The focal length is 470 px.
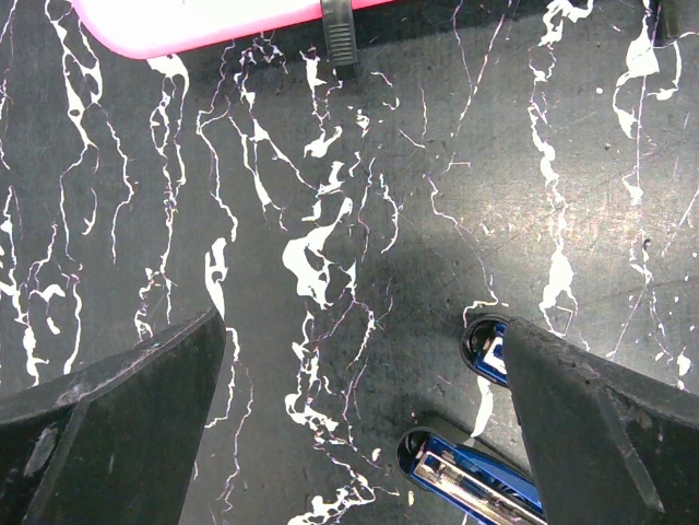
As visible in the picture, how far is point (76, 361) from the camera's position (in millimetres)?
284

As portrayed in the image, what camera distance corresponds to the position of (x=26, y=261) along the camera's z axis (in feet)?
0.953

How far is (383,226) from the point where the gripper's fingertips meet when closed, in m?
0.101

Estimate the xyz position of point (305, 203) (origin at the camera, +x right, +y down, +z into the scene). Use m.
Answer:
(-0.023, -0.031, 0.251)

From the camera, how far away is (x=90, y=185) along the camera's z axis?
27.9cm

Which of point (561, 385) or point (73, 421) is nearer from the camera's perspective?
point (73, 421)

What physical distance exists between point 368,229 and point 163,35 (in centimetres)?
13.0

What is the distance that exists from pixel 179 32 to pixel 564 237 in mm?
201

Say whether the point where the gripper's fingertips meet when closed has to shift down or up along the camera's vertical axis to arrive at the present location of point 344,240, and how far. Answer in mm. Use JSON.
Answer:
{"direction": "up", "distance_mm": 31}

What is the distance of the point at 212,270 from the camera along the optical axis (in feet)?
0.864

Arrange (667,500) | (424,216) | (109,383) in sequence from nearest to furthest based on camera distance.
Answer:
(667,500), (109,383), (424,216)

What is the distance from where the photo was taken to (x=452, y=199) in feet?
0.765

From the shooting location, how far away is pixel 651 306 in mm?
214

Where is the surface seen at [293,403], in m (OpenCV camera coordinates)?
(-0.030, 0.076, 0.255)

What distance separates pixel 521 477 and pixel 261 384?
13.9 cm

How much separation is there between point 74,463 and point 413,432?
0.543 feet

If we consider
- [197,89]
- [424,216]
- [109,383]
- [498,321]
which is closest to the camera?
[109,383]

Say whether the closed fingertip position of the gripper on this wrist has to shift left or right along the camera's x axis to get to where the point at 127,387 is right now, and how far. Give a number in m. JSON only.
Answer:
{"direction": "left", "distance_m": 0.047}

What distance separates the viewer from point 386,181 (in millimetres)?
241

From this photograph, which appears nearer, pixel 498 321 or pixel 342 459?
pixel 498 321

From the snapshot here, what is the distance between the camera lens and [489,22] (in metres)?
0.227

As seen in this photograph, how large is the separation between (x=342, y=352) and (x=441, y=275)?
0.216 feet

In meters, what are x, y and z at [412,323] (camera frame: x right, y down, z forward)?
(0.032, 0.031, 0.239)

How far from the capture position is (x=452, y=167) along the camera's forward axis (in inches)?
9.17

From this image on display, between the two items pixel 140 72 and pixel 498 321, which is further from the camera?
pixel 140 72

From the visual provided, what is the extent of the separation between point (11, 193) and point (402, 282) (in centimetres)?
24.4

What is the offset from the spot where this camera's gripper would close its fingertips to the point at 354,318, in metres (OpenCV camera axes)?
(0.000, 0.010, 0.097)
